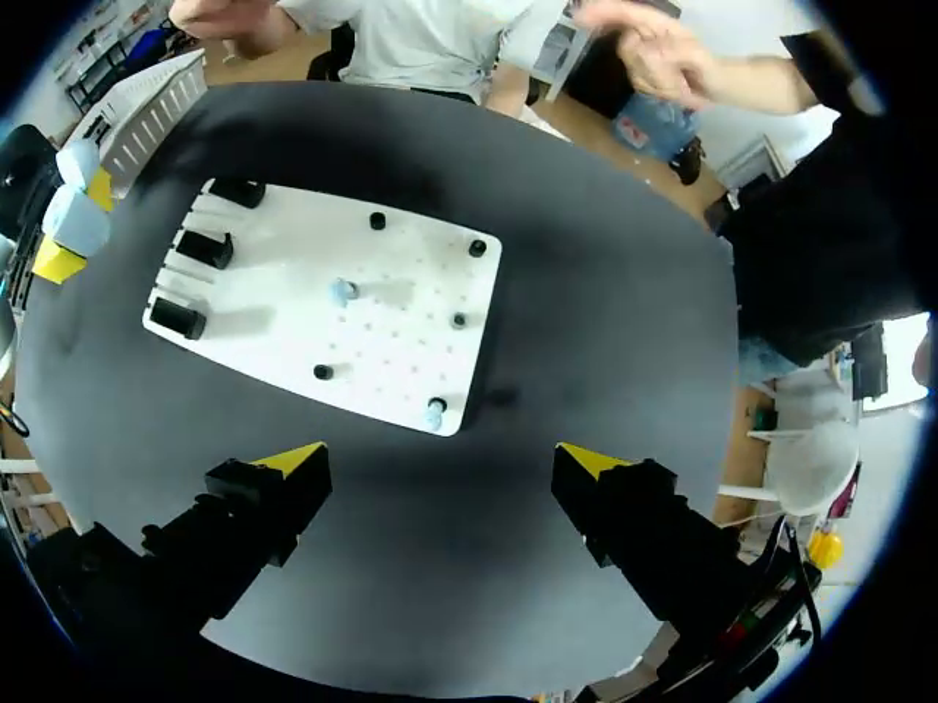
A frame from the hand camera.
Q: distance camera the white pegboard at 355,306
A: ~8.4 inches
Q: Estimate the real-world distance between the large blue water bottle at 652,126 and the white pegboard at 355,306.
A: ~72.9 inches
